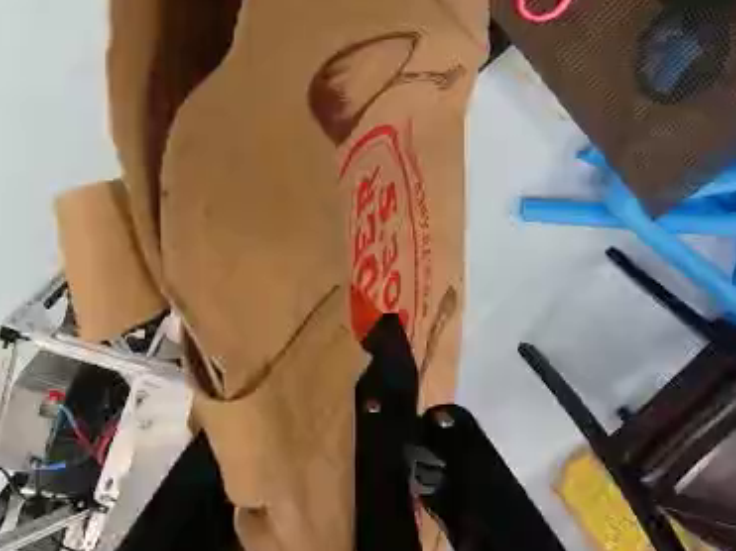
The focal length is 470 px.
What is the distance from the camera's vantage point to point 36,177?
1.04 m

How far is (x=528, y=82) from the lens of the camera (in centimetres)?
107.6

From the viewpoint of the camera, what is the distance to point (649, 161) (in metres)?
0.50

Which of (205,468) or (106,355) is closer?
(205,468)

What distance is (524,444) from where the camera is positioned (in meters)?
1.62

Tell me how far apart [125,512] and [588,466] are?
1.46 meters

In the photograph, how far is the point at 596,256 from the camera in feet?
4.33

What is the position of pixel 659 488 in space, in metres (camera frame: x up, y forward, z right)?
(-0.397, 0.975, 0.547)

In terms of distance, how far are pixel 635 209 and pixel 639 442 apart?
1.611 ft

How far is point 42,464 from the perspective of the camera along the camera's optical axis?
79.1cm

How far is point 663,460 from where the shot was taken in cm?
101.6

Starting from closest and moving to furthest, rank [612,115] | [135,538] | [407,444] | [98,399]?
[135,538] < [407,444] < [612,115] < [98,399]

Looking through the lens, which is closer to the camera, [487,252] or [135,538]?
[135,538]

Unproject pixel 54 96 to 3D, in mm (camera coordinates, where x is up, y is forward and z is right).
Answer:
(394, 962, -694)

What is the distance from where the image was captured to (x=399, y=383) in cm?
14.8

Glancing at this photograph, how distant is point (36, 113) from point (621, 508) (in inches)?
73.67

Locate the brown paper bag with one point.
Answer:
(280,100)

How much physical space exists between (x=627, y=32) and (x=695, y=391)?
840 millimetres
